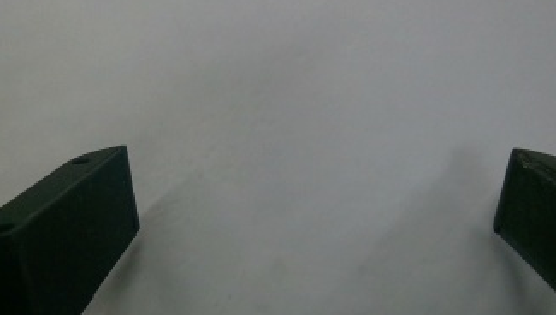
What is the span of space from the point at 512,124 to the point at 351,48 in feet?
0.191

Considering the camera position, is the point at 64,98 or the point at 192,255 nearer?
the point at 192,255

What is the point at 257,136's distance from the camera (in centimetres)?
11.6

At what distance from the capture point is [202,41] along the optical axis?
13.5 centimetres

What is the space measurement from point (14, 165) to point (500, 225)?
137mm

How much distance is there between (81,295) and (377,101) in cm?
9.6

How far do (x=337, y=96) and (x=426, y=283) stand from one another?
6.3 cm

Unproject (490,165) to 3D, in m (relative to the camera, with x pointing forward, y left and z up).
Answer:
(0.109, -0.064, -0.002)

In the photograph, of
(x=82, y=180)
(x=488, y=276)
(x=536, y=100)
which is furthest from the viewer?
(x=536, y=100)

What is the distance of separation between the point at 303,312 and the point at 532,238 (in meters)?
0.054

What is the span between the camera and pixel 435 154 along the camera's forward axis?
4.37 inches

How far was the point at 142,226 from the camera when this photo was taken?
0.105m

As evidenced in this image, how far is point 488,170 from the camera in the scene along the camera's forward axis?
0.108 metres

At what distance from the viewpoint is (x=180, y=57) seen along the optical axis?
13.2cm

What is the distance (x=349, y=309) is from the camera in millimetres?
92

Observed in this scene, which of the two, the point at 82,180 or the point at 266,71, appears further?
the point at 266,71

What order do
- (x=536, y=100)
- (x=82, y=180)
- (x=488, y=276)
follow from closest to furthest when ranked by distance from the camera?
(x=82, y=180), (x=488, y=276), (x=536, y=100)

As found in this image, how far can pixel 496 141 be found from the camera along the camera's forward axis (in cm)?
11.3

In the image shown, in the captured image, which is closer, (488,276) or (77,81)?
(488,276)

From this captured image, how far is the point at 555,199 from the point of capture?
66 millimetres

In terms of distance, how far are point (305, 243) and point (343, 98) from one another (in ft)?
0.163

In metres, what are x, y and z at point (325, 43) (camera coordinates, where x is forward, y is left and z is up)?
(0.133, -0.017, 0.040)

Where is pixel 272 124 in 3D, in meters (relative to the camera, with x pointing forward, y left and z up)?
(0.118, 0.001, 0.010)
